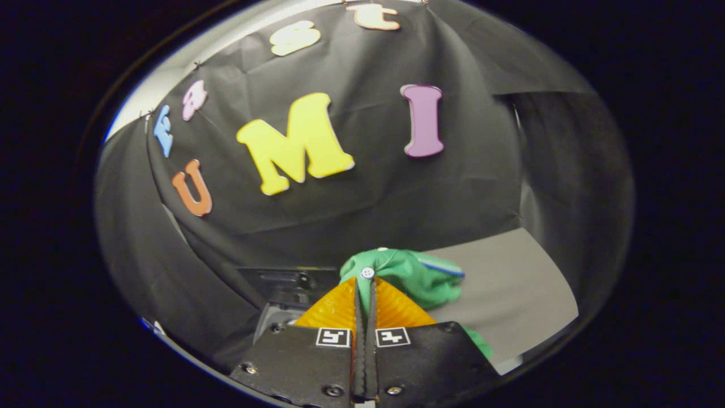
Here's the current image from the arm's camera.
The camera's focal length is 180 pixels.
What's the z-distance of point (486,267) from the camera? A rough figure will do. Tell me briefly.
236 millimeters from the camera.
How far is the grey worktop @ (509,289) to point (464,205)? A rough figure will do. Tell me briefly.
About 502 millimeters.
How far off is point (280,169) from whoever took this picture? A rough figure will do. Tell me briefly.
Looks like 571 millimeters.
